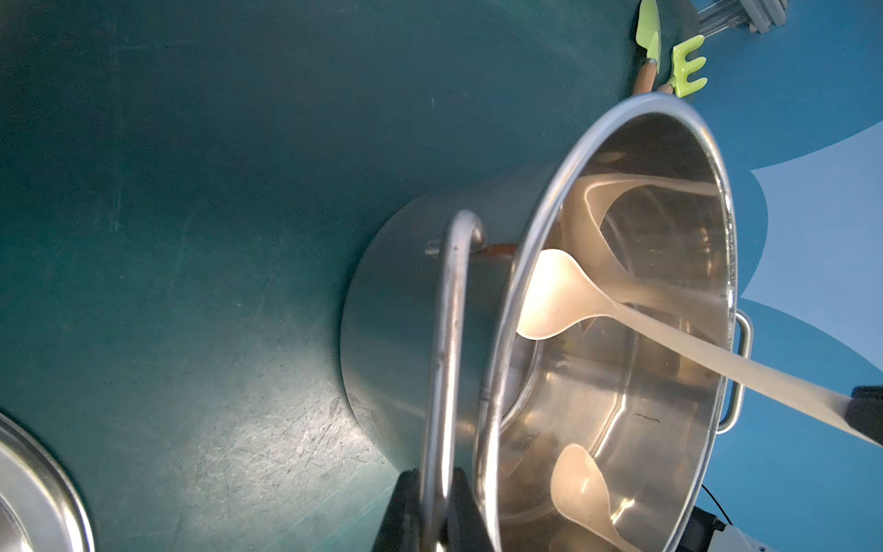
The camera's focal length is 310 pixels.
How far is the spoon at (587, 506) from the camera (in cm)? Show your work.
Actual size ≈ 4.0 cm
Opposite edges: (566, 517), (609, 496)
Apparent size = √((609 − 566)² + (517 − 496)²) = 48 px
Distance from the camera = focal length × actual size / apparent size = 310 × 4.0 / 48 = 25.8 cm
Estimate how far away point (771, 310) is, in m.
0.495
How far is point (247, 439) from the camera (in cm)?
20.5
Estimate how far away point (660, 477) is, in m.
0.242
